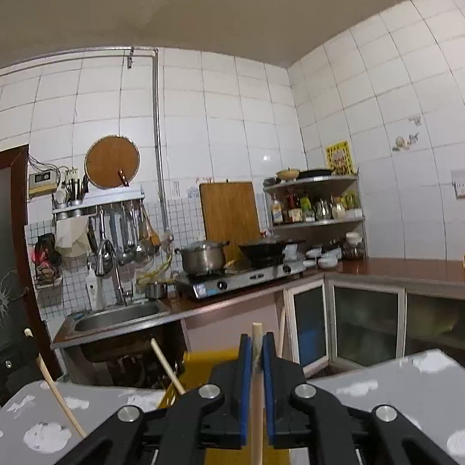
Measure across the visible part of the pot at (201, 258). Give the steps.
Physical size ≈ 17.3 cm
Opposite edges: (201, 241), (205, 273)
Size in pixels = sqrt((205 - 201)^2 + (273 - 241)^2) = 32 px
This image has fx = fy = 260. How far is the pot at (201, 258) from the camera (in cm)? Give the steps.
Depth = focal length * physical size / size in pixels = 260 * 17.3 / 32 = 140.6 cm
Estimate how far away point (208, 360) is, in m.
0.333
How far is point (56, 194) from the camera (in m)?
1.180
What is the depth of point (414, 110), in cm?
127.9
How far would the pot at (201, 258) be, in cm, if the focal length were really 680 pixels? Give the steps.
Depth = focal length * physical size / size in pixels = 680 * 17.3 / 32 = 367.6 cm
